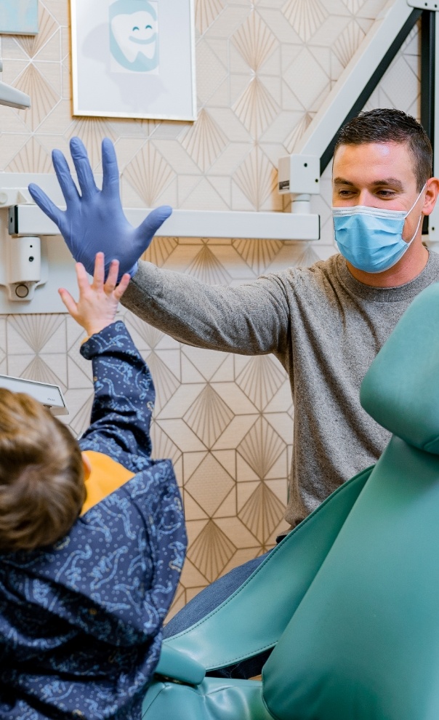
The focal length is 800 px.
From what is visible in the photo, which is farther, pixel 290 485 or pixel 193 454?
pixel 193 454

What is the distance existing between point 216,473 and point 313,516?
3.22 ft

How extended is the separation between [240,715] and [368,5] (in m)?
1.86

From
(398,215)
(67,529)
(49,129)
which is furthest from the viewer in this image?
(49,129)

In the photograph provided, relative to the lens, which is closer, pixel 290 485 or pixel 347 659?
pixel 347 659

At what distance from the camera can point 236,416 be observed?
2.11 metres

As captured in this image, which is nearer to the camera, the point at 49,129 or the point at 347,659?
the point at 347,659

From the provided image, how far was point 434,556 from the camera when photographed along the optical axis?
868 millimetres

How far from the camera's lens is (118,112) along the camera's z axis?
6.31 feet

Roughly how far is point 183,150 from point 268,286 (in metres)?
0.59

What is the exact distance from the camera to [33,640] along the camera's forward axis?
81 centimetres

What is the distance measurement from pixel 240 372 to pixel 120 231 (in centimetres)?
99

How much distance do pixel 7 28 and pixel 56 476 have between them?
1.40 meters

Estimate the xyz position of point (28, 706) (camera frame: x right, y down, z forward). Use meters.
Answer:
(-0.20, 0.36, 0.83)

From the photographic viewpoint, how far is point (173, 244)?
201 centimetres

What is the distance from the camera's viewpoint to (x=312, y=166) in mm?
2035

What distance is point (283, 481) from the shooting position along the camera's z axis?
218 cm

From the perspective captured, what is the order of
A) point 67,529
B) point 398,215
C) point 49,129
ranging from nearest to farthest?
point 67,529 → point 398,215 → point 49,129

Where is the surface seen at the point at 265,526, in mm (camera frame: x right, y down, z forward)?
(126, 454, 2168)

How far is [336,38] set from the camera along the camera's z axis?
214cm

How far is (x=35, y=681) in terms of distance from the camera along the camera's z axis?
0.83 meters

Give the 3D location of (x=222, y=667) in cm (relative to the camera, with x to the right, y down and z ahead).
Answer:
(0, 44, 113)

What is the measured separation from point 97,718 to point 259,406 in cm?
135
